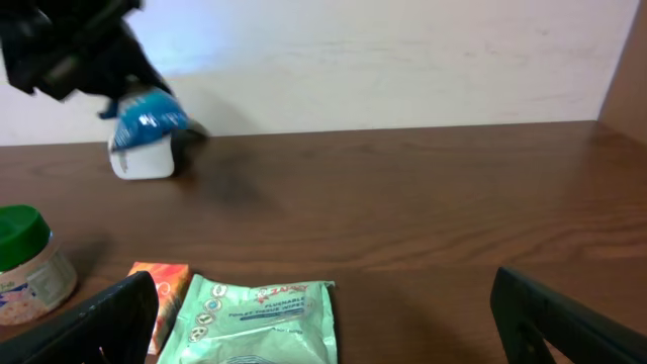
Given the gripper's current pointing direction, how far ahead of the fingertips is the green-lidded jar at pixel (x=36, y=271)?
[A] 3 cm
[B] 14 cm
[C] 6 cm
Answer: B
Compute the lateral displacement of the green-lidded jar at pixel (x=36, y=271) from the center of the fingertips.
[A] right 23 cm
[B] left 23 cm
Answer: B
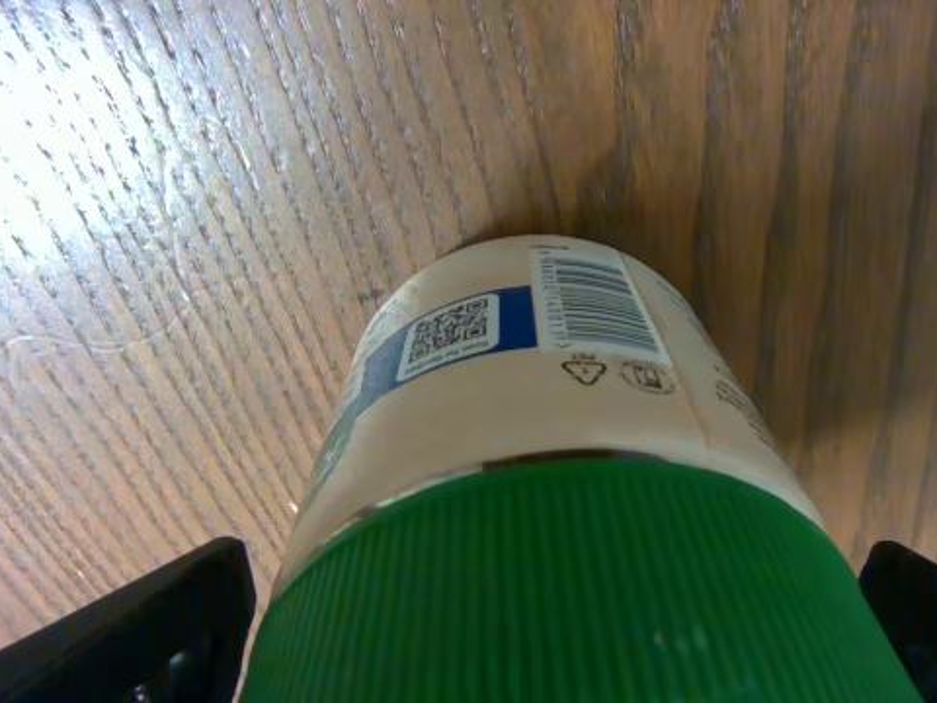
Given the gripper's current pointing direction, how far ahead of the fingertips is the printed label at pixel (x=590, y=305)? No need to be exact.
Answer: 1 cm
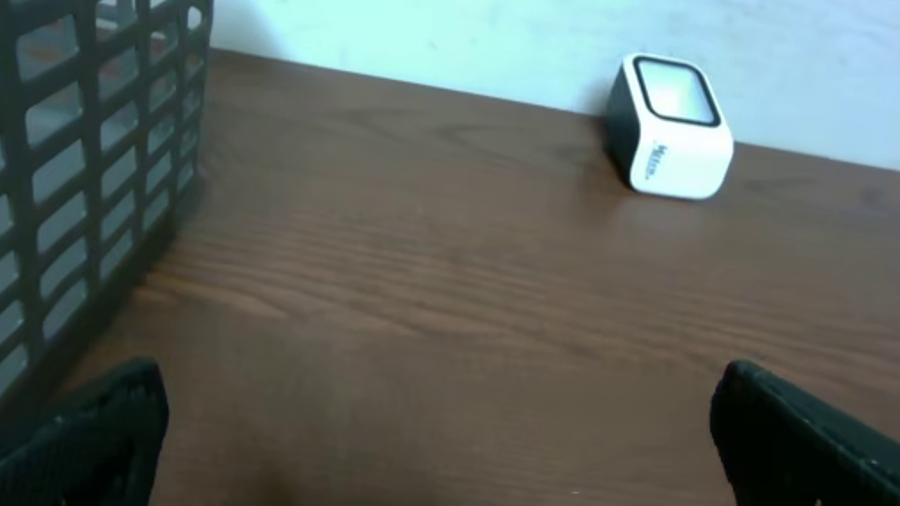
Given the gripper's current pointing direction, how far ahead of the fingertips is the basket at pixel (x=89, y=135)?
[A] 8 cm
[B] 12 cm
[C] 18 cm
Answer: B
